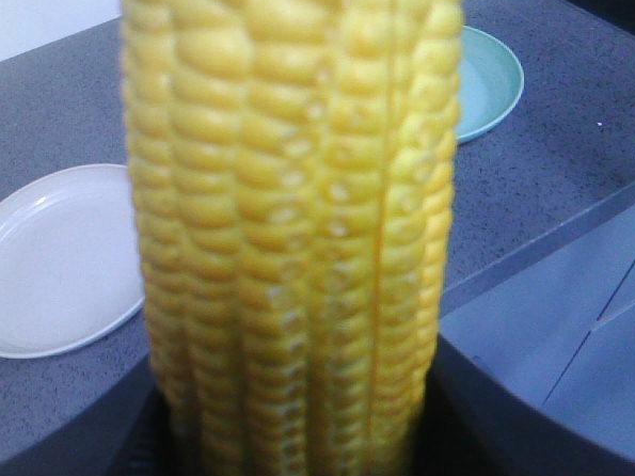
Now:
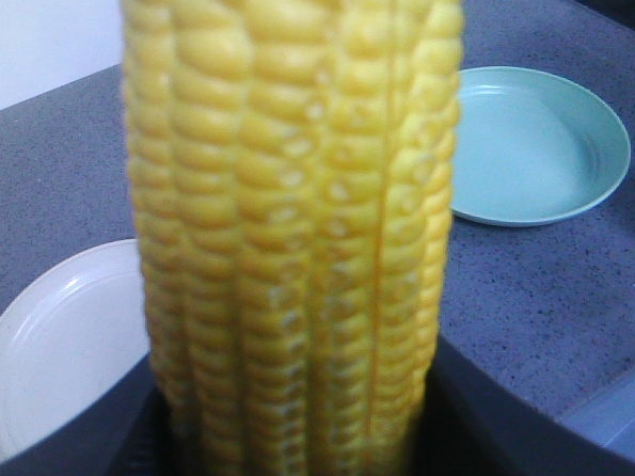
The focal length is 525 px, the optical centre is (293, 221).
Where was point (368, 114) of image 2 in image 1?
moved
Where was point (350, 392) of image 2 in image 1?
moved
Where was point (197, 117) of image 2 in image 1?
moved
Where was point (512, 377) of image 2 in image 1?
hidden
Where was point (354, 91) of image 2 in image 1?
moved
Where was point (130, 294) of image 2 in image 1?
[90, 210]
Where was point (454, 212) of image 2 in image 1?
hidden
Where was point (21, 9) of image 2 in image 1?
out of view
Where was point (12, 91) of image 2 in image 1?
out of view
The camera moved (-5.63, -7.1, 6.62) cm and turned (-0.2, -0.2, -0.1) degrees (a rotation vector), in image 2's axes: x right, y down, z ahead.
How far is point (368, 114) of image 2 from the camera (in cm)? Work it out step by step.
In image 1: it moved, so can't triangulate
Depth ~ 6.7 cm
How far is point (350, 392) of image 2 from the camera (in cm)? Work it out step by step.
In image 1: it moved, so can't triangulate
Depth ~ 8.0 cm
